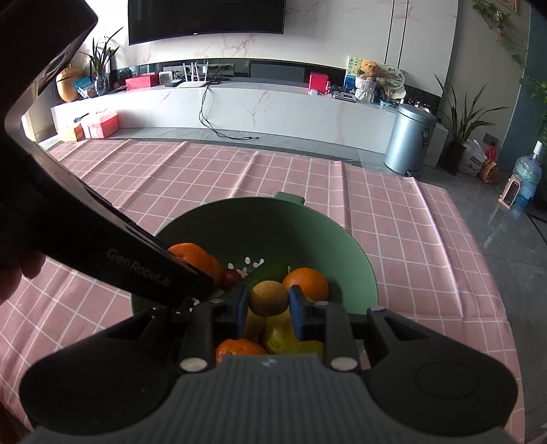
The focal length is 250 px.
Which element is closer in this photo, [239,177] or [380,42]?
[239,177]

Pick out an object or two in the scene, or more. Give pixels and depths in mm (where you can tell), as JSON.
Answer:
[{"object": "metal bin", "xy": [410, 143], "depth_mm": 1228}, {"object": "small tan round fruit", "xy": [268, 297], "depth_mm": 127}, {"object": "bowl", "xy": [274, 222], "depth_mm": 270}, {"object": "white TV console", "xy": [239, 109], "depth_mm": 1534}, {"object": "water bottle", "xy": [527, 181]}]

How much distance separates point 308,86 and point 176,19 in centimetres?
108.7

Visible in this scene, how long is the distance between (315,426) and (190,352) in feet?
0.13

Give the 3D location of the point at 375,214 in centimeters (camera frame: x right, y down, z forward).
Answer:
(16.9, -2.5, 38.7)

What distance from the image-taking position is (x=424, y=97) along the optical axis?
55.87 inches

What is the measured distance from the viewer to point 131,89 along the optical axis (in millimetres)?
1603

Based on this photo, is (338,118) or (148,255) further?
(338,118)

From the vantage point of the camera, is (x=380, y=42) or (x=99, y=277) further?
(x=380, y=42)

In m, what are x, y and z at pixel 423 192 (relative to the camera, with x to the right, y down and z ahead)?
(0.315, -0.077, 0.452)

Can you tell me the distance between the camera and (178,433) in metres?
0.03

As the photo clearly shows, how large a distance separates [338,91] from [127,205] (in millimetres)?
1629

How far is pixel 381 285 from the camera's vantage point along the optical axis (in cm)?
28.4

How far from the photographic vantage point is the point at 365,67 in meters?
1.34

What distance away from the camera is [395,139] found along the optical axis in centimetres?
130.8

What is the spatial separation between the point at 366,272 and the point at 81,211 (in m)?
0.20

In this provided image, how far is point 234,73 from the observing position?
5.262ft

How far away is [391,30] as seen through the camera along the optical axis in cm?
116.4
